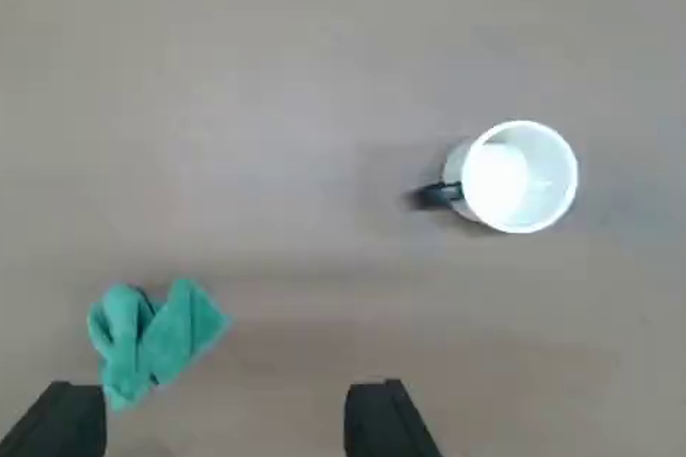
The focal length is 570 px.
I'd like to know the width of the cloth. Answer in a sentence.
It's about 5.0 inches across.

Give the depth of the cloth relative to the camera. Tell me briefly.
Looks like 21.4 inches.

